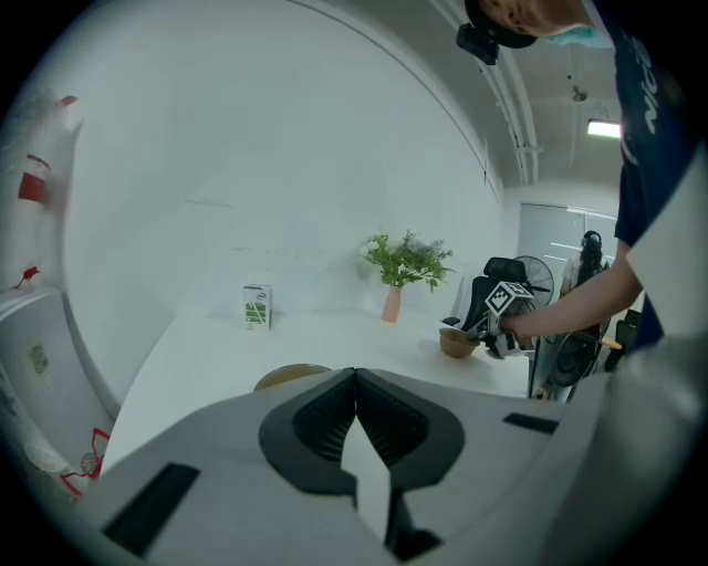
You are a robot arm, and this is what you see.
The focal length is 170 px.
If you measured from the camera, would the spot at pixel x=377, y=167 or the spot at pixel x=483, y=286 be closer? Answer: the spot at pixel x=377, y=167
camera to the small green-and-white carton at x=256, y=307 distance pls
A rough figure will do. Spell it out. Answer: thirty-six centimetres
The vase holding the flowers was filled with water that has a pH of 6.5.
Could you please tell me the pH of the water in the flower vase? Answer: The water in the vase has a pH of 6.5.
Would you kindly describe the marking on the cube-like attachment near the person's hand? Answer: It has black-and-white square patterns that look like fiducial markers.
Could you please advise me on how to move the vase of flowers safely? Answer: Hold the vase firmly around its body and keep it upright so that the flowers don't tip it over.
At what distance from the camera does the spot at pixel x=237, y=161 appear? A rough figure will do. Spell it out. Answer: thirty-three centimetres
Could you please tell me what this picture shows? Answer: A fisheye view over a gripper shows a white table with a vase of flowers, a small carton and bowls, while a person in a dark blue shirt reaches in from the right with a handheld device.
